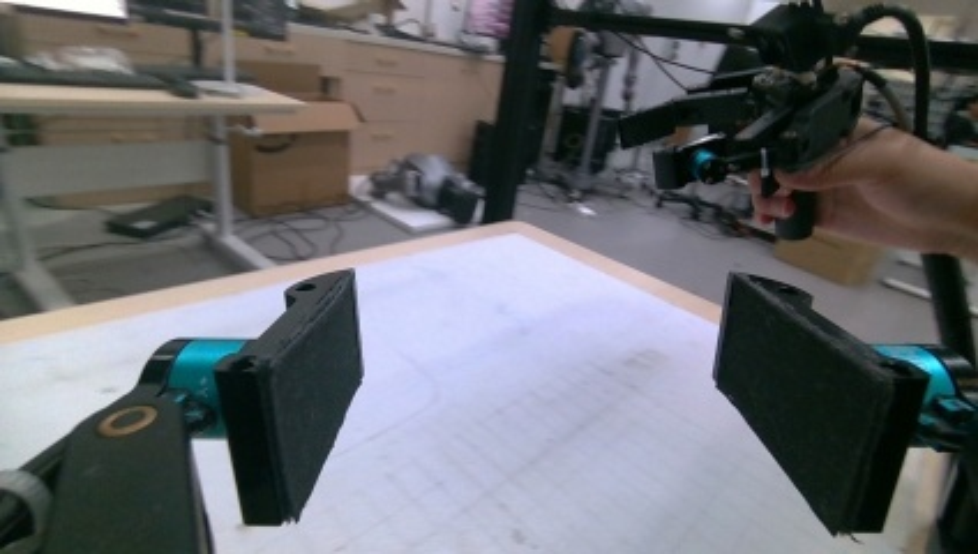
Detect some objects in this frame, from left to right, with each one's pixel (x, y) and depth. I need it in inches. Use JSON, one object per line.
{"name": "white desk", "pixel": [47, 169], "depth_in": 58.8}
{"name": "wooden drawer cabinet", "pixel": [51, 130], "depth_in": 78.0}
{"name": "wooden drawer cabinet", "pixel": [141, 42], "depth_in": 80.3}
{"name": "black keyboard", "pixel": [146, 81], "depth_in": 54.8}
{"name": "black keyboard", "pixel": [167, 72], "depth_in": 60.6}
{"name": "cardboard box", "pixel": [298, 160], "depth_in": 94.8}
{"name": "wooden drawer cabinet", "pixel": [328, 54], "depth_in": 105.8}
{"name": "wooden drawer cabinet", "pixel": [365, 58], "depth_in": 112.1}
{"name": "wooden drawer cabinet", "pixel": [374, 95], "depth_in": 116.8}
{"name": "wooden drawer cabinet", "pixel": [374, 146], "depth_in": 121.8}
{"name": "wooden drawer cabinet", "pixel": [460, 93], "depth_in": 134.3}
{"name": "white desk", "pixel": [527, 388], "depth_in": 15.9}
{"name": "cardboard box", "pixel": [826, 255], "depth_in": 109.0}

